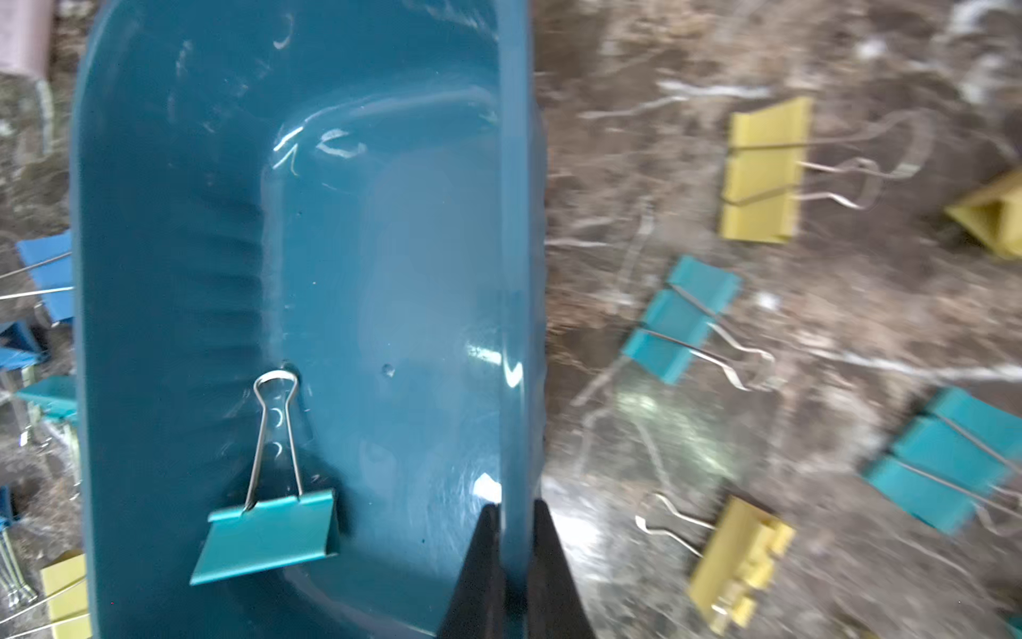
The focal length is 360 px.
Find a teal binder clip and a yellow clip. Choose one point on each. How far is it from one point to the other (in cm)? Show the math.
Teal binder clip: at (683, 313), depth ~ 15.9 cm
Yellow clip: at (750, 540), depth ~ 15.5 cm
Gap in the image plane ~ 9.6 cm
Depth gap = 15.9 - 15.5 = 0.4 cm
Straight-line distance = sqrt(gap in the image plane**2 + depth gap**2) = sqrt(9.6**2 + 0.4**2) = 9.6 cm
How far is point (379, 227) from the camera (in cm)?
15.3
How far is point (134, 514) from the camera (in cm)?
12.8
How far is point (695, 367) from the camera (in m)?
0.17
